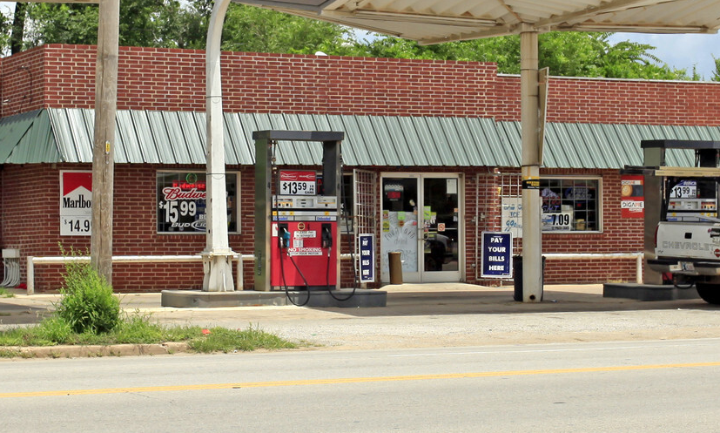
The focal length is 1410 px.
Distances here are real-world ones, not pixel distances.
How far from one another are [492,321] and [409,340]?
3.02 meters

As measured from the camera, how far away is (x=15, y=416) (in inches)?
422

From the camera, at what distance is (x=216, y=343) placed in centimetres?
1644

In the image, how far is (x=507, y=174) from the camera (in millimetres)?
29743

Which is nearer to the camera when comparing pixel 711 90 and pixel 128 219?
pixel 128 219

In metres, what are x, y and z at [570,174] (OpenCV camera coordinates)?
(4.51, -0.91, 30.47)

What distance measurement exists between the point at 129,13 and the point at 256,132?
32266 millimetres

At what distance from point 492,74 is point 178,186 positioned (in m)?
7.61

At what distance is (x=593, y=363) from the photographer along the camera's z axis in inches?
590

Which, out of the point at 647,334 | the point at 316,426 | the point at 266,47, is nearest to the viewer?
the point at 316,426

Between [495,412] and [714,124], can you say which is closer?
[495,412]

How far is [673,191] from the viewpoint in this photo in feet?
80.4

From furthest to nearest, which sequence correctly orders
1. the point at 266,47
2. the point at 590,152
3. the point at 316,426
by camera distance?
the point at 266,47 → the point at 590,152 → the point at 316,426

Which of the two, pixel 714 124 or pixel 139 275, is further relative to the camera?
pixel 714 124

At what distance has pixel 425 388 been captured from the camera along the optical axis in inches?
503

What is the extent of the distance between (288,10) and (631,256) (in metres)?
10.6

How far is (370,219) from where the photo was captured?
28.5m

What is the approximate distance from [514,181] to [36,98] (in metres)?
10.1

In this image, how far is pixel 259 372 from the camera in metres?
14.0

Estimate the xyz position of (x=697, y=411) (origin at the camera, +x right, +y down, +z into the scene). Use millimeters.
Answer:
(2672, 1537, 11421)

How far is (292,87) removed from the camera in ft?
92.2

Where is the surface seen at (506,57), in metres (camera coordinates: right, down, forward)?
(6.64, -7.21, 64.12)

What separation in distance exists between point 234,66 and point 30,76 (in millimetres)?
4015
